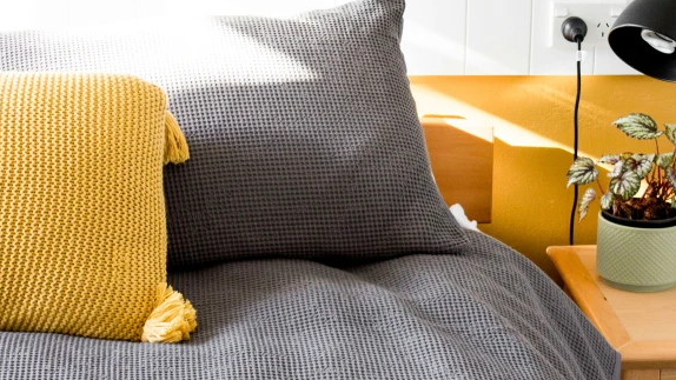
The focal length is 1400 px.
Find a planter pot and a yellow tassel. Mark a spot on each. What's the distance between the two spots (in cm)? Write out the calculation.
Planter pot: pixel (641, 252), depth ≈ 202.9 cm
Yellow tassel: pixel (170, 318), depth ≈ 162.4 cm
Gap across the image ≈ 62.0 cm
Depth gap = 202.9 - 162.4 = 40.5 cm
Straight-line distance = √(gap across the image² + depth gap²) = √(62.0² + 40.5²) = 74.1 cm
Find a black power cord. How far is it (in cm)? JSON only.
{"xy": [576, 38], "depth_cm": 219.1}
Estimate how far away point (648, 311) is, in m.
1.99
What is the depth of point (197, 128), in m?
1.78
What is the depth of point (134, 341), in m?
1.63
